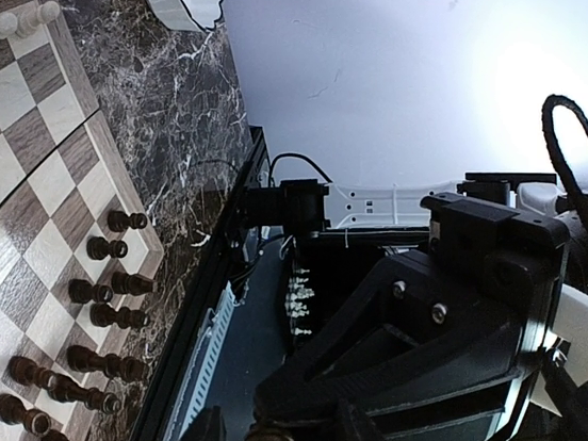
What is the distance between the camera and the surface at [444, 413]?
About 4 in
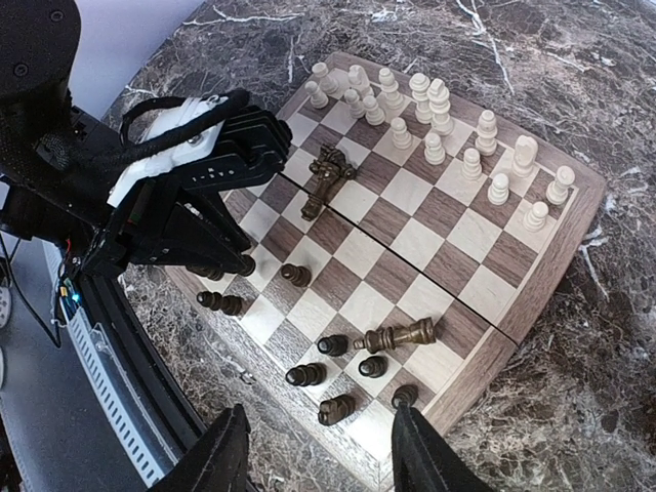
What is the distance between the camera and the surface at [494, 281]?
About 9 in
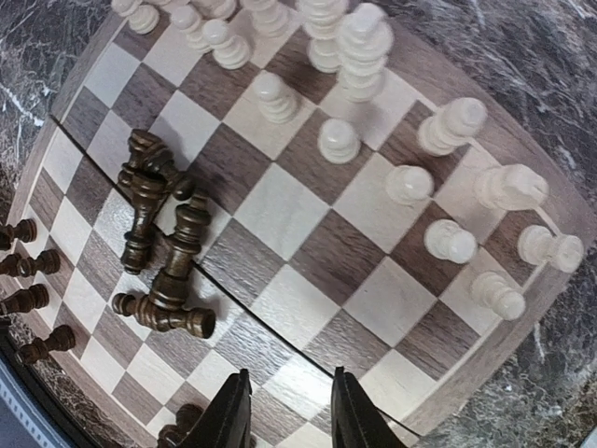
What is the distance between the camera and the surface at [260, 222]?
About 5 in
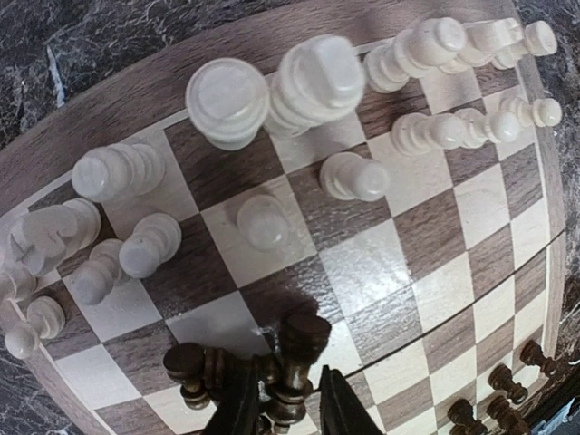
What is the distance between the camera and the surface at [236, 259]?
About 4 in
